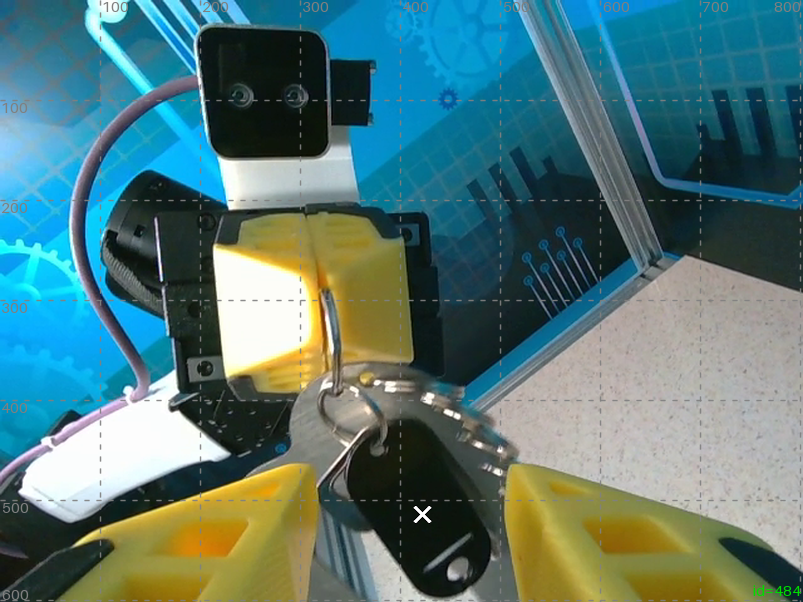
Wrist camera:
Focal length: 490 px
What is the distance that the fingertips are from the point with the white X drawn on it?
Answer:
Close to 2.0 centimetres.
